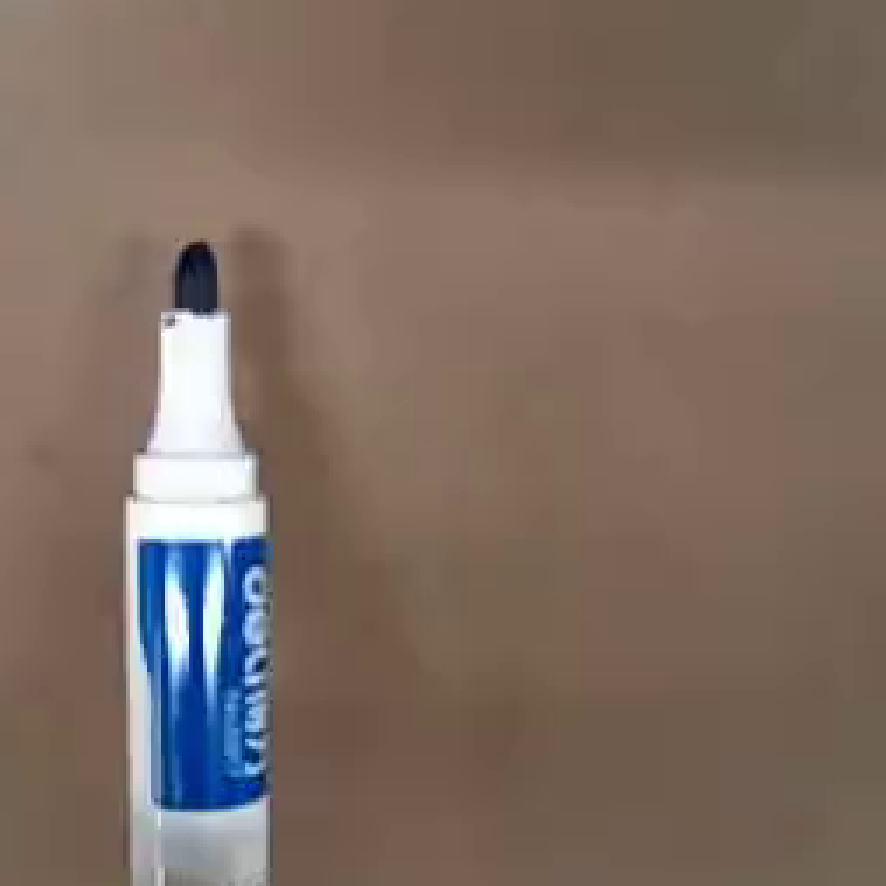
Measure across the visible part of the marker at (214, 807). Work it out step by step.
True size ≈ 1.4 cm
Opposite edges: (131, 807), (267, 807)
Size in pixels = 267 - 131 = 136 px
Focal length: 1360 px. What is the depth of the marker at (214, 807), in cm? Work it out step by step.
Distance = focal length × true size / size in pixels = 1360 × 1.4 / 136 = 14.0 cm
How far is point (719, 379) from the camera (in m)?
0.155
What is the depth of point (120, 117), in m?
0.150
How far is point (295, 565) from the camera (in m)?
0.169
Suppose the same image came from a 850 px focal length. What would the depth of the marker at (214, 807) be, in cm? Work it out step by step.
Distance = focal length × true size / size in pixels = 850 × 1.4 / 136 = 8.8 cm
